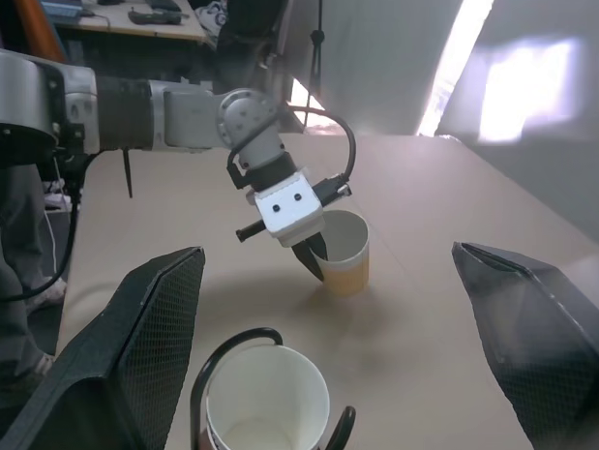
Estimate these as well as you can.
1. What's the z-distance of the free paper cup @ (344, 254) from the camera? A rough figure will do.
16 inches
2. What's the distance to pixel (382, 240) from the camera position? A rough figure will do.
21 inches
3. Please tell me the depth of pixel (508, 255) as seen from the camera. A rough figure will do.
3 inches
